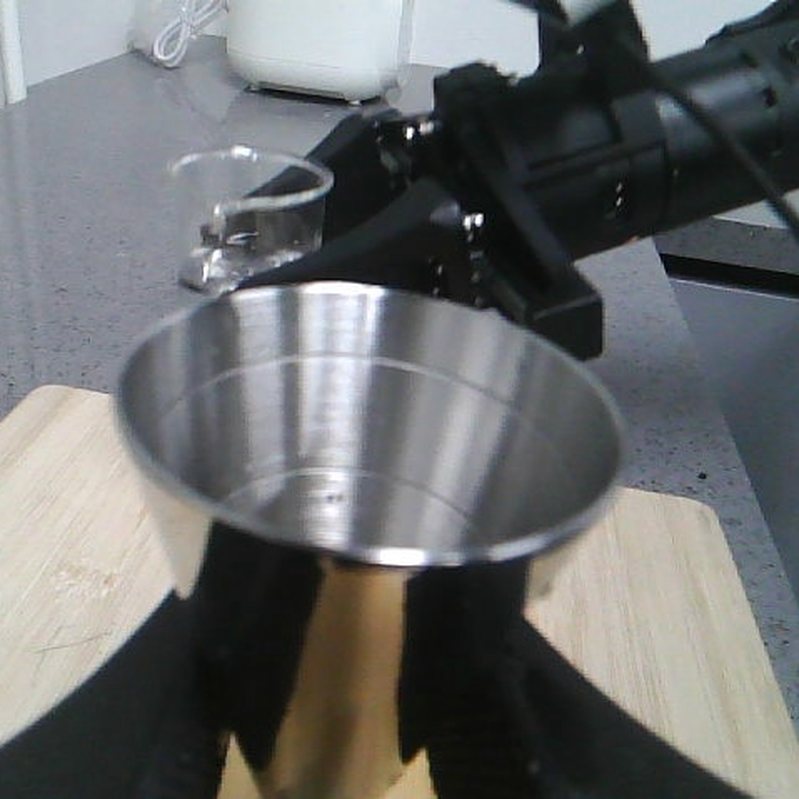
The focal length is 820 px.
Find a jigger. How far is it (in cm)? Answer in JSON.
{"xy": [362, 457], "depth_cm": 10.1}
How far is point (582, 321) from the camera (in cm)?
21.4
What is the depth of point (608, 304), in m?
0.525
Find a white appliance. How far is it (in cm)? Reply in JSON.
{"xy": [332, 49], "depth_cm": 91.6}
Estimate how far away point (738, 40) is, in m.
0.263
